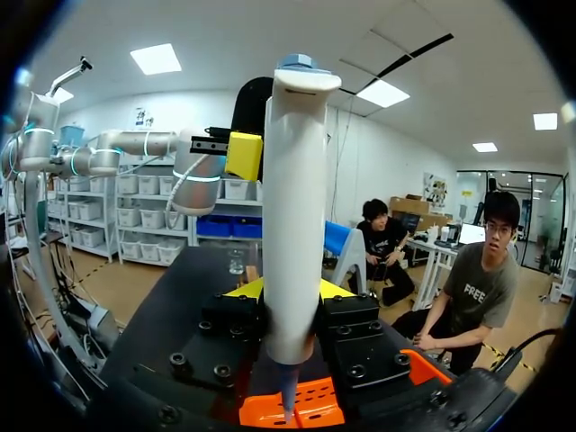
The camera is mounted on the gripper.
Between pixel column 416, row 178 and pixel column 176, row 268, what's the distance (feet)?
Roughly 14.6 ft.
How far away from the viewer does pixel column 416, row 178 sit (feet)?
Roughly 11.6 ft.
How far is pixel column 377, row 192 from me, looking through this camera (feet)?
Roughly 10.7 ft.
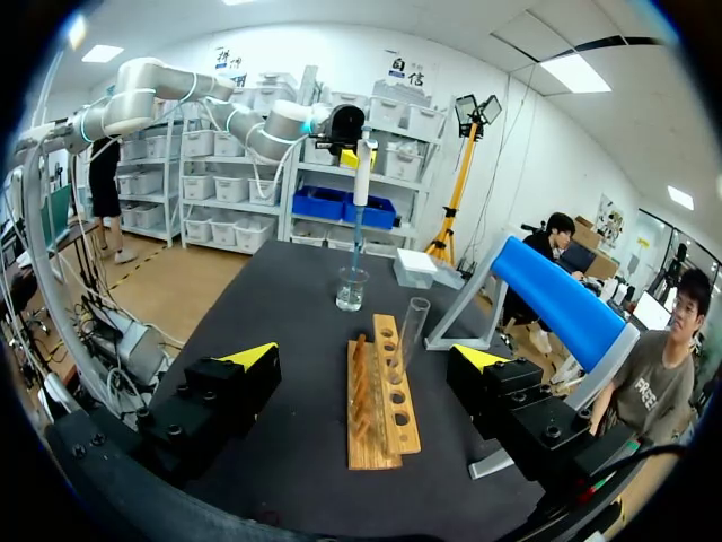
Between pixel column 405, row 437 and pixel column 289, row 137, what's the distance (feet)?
Roughly 2.1 ft.
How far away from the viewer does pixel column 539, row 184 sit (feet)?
Roughly 7.7 ft.
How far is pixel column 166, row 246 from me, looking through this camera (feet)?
Roughly 6.3 ft.
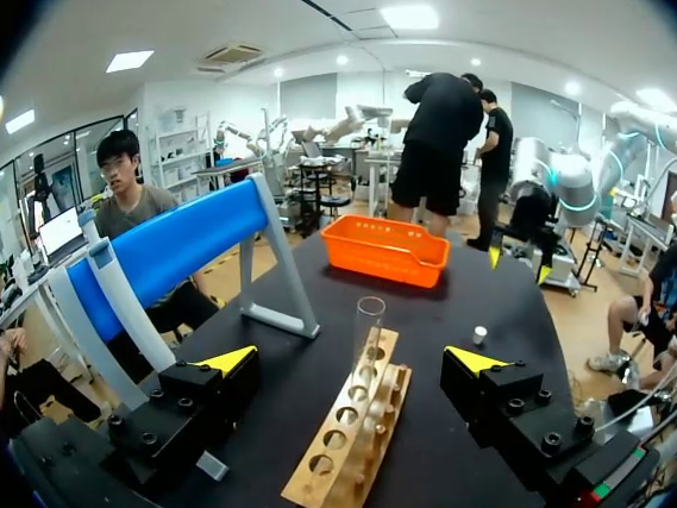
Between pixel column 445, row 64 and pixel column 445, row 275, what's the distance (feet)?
Roughly 15.5 ft.
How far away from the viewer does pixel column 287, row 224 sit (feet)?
Roughly 8.9 ft.
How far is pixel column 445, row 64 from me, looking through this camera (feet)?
Roughly 10.8 ft.
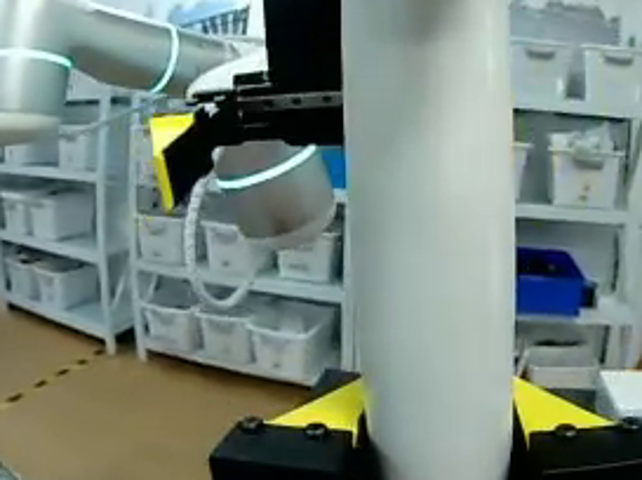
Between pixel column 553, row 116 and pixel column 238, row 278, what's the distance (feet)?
Roughly 5.3 ft.
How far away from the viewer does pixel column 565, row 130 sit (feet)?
Roughly 6.5 ft.
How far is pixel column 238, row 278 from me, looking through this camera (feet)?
Roughly 7.4 ft.
